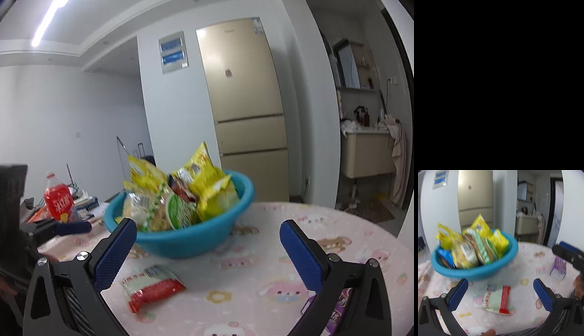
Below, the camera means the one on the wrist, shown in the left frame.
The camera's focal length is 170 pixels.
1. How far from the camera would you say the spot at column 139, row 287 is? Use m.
It's about 0.208 m away.
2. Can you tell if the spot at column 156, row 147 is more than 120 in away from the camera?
No
